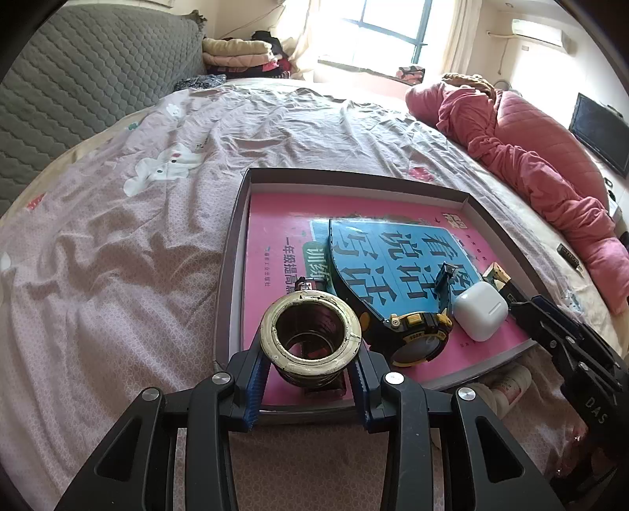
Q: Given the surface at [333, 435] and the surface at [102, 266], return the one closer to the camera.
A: the surface at [333, 435]
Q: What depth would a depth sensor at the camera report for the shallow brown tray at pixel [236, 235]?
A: 0.171 meters
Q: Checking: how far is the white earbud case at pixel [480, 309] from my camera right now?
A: 0.150 meters
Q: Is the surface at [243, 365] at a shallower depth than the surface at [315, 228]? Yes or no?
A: yes
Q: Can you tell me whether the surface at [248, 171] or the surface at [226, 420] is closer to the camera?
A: the surface at [226, 420]
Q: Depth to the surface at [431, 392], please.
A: 0.071 meters
